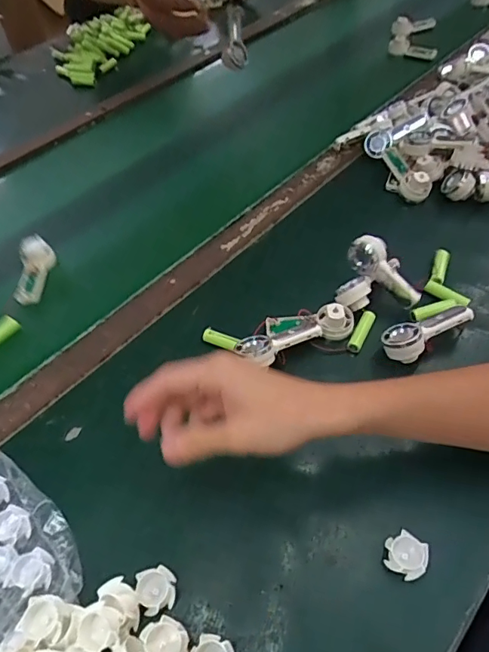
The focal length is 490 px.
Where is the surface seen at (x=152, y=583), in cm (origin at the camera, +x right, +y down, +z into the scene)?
(-7.2, 20.2, 38.6)

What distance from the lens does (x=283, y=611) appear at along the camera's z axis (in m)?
0.368

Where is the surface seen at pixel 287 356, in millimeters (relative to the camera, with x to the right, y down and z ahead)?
(46, 32, 523)

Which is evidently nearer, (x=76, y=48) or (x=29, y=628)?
(x=29, y=628)

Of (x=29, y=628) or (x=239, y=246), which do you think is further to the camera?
(x=239, y=246)

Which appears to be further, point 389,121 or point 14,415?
point 389,121

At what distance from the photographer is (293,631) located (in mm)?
363

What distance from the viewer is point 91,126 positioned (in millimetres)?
881

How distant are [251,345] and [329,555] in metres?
0.203

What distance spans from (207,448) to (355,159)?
1.833ft

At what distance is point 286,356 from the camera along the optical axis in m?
0.522

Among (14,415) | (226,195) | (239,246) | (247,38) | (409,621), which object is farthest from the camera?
(247,38)

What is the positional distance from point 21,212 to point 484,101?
2.344 ft

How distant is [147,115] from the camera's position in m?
0.945

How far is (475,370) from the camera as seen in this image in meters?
0.393

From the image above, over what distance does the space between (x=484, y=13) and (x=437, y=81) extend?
0.516 m

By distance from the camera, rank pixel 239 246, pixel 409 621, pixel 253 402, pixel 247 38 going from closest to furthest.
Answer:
1. pixel 253 402
2. pixel 409 621
3. pixel 239 246
4. pixel 247 38

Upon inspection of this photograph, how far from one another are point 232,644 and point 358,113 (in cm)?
105.8

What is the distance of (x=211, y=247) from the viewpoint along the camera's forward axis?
64.6 cm

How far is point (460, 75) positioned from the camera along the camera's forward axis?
81.0cm

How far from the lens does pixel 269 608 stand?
1.215 ft

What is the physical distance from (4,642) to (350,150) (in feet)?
2.341

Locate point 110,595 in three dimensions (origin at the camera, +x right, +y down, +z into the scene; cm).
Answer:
(-9.6, 19.2, 35.1)
